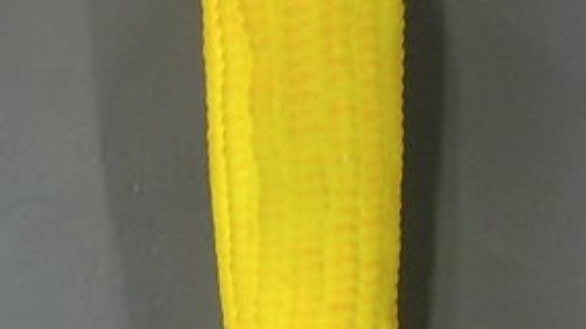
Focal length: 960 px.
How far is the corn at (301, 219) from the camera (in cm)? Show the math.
Physical span: about 4.5 cm
Edges: (214, 219), (398, 219)
Span in pixels = 398 - 214 = 184 px
Depth = focal length * physical span / span in pixels = 960 * 4.5 / 184 = 23.5 cm
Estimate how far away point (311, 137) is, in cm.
22.3
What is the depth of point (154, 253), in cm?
26.8
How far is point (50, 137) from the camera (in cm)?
26.5
